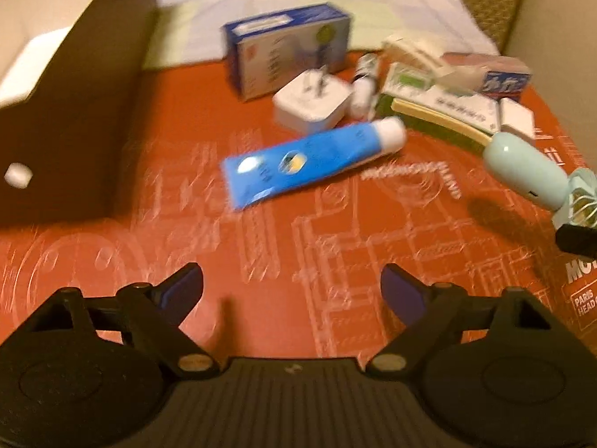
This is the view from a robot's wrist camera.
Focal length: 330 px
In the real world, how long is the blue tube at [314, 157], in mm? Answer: 143 mm
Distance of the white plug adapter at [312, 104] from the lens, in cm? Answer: 25.8 cm
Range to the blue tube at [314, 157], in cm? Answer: 24.7 cm
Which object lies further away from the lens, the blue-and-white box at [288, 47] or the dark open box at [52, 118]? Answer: The blue-and-white box
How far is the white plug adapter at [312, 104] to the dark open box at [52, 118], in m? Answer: 0.188 m
